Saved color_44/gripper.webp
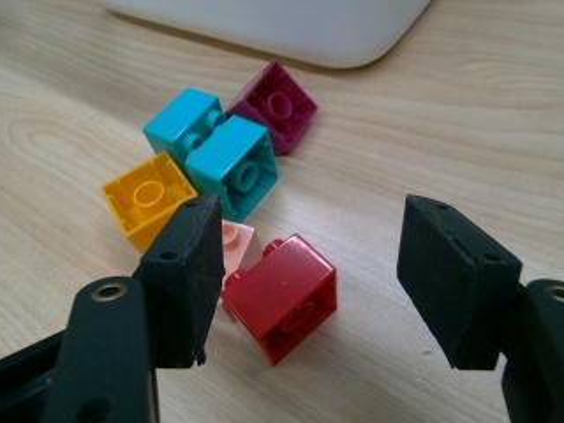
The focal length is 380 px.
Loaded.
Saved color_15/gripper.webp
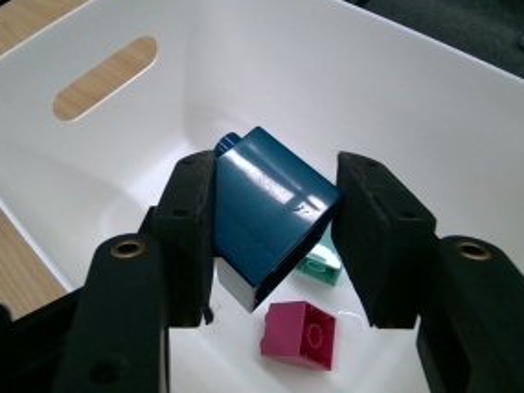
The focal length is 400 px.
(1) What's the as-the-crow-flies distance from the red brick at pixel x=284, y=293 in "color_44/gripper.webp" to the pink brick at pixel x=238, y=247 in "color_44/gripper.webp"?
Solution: approximately 31 millimeters
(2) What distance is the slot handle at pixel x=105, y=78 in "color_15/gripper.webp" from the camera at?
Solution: approximately 409 millimeters
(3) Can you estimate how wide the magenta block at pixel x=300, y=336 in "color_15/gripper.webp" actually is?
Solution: approximately 42 millimeters
